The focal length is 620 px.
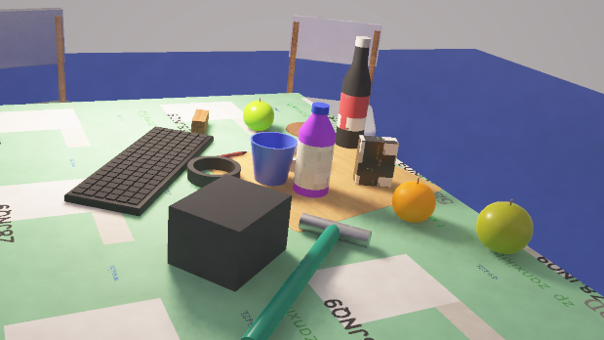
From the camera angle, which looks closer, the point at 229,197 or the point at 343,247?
the point at 229,197

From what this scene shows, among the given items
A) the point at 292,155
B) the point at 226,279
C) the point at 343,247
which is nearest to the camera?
the point at 226,279

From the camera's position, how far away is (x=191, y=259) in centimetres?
82.1

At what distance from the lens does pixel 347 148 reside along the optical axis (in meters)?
1.328

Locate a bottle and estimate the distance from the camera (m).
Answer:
(314, 153), 1.054 m

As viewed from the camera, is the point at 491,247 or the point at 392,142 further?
the point at 392,142

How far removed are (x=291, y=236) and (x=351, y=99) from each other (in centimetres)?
43.4

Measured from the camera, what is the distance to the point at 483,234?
0.957 metres

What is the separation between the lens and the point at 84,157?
1141 mm

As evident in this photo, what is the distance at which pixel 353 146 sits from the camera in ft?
4.356

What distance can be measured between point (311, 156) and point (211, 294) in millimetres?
349

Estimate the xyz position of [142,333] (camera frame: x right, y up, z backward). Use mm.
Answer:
(-183, -189, -707)

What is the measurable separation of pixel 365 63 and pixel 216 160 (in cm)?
37.4

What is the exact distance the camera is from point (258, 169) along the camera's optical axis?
1.106 m

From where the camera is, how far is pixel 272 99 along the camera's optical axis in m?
1.604

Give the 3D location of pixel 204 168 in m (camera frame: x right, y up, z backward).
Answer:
(-0.181, 0.003, -1.145)

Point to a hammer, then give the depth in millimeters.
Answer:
(301, 276), 808 millimeters

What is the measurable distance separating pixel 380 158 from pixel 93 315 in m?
0.600

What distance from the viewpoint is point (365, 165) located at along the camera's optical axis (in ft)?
3.749
